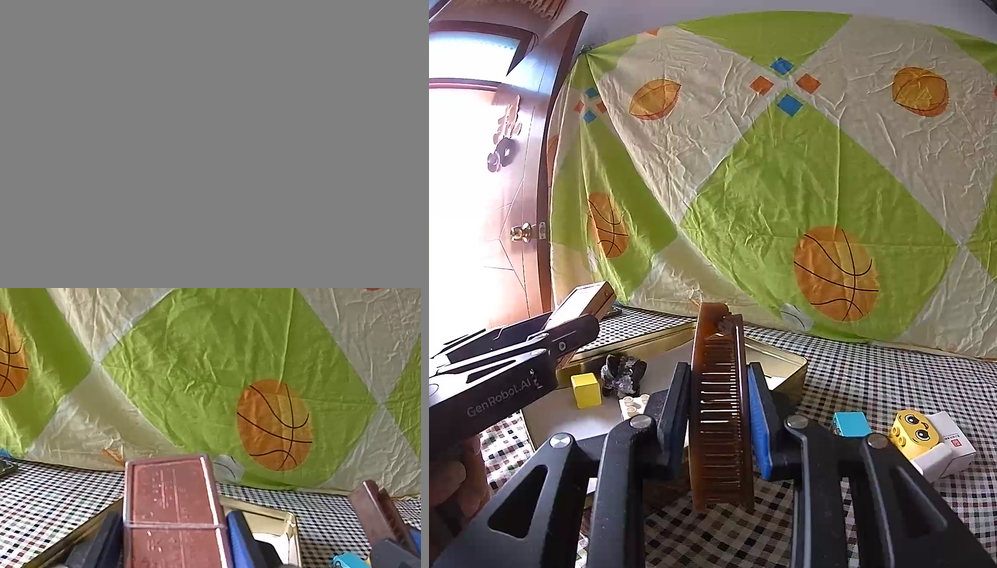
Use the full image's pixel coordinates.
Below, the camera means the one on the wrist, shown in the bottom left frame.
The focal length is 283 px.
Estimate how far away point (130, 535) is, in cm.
10.9
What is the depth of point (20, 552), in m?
0.25
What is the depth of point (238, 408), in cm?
46.4
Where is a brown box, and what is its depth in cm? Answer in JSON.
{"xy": [175, 524], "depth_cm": 11.2}
